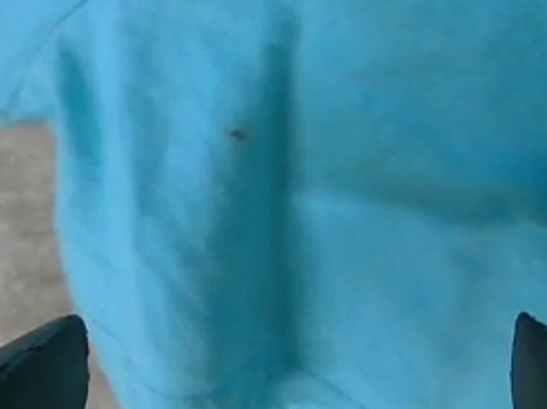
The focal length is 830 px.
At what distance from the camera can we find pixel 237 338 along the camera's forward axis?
0.18m

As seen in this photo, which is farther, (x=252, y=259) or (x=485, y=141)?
(x=252, y=259)

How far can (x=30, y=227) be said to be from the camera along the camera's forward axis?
0.22 m

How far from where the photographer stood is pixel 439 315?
0.17m

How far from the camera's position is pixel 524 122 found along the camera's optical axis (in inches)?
5.55

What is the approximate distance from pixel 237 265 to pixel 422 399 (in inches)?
2.03

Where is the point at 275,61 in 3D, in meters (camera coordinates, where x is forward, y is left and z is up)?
(0.157, -0.001, 0.027)

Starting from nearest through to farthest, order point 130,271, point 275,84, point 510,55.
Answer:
point 510,55 → point 275,84 → point 130,271

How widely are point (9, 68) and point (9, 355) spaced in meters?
0.09

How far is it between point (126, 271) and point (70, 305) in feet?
0.18

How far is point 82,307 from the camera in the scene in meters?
0.21

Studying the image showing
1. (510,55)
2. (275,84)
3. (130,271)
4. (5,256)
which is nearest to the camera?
(510,55)

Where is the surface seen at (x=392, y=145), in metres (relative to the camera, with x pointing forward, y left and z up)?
(0.155, -0.023, 0.011)

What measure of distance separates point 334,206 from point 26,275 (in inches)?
4.10

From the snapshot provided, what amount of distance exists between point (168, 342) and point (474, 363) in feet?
0.22

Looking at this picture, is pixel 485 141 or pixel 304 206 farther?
pixel 304 206

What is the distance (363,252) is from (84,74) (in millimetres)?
70

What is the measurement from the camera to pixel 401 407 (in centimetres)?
18.7

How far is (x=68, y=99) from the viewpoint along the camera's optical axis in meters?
0.18

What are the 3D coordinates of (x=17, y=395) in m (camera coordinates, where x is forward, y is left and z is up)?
(0.117, 0.036, -0.027)

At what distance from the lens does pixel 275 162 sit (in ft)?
0.55

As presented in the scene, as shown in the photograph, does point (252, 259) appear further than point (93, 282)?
No

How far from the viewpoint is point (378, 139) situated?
0.16 m
